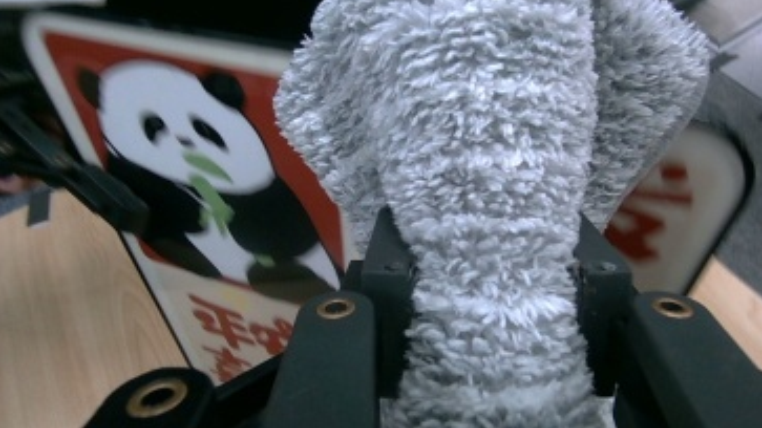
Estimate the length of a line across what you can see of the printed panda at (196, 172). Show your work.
True span ≈ 13.3 cm
Edges: (137, 62), (259, 290)
Span in pixels = √((259 − 137)² + (290 − 62)²) = 259 px
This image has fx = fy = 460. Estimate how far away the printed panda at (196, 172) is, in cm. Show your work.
Distance = focal length × true span ÷ span in pixels = 460 × 13.3 ÷ 259 = 23.6 cm
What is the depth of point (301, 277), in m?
0.250
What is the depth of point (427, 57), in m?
0.080
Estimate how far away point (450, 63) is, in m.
0.079
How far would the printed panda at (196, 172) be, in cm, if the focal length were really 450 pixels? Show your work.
Distance = focal length × true span ÷ span in pixels = 450 × 13.3 ÷ 259 = 23.1 cm
